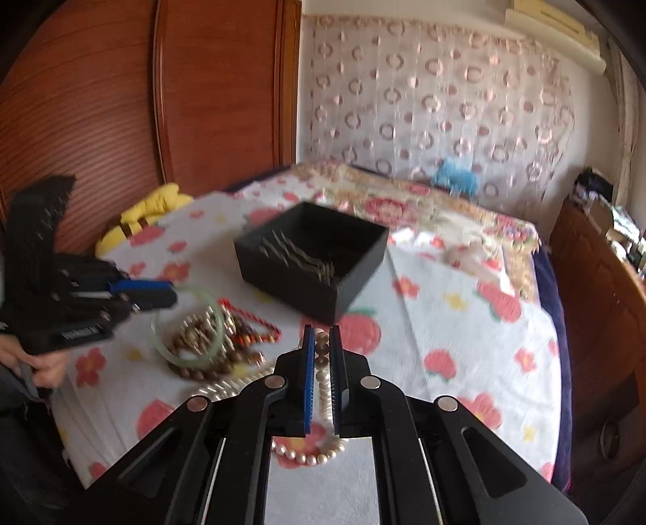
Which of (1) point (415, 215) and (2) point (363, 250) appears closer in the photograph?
(2) point (363, 250)

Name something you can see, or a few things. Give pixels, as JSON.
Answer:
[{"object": "wooden headboard panel", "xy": [120, 101]}, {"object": "pearl necklace", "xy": [323, 387]}]

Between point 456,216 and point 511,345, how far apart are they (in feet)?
3.390

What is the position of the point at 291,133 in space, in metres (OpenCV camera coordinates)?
(-0.287, -1.317, 2.100)

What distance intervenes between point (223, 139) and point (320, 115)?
1363 millimetres

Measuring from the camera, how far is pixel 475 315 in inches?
9.92

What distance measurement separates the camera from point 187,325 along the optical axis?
214 millimetres

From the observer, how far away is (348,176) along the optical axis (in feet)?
4.414

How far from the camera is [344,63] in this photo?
155.3 centimetres

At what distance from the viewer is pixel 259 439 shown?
0.056 m

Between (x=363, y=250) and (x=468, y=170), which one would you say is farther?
(x=468, y=170)

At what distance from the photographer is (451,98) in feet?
4.441

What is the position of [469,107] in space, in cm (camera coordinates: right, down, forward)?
(111.4, -124.7, 132.2)

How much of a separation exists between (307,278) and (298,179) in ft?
3.580

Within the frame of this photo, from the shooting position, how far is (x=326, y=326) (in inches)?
9.52

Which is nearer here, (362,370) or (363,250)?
(362,370)

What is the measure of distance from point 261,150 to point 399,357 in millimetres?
1305

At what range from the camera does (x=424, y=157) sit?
175.7 centimetres
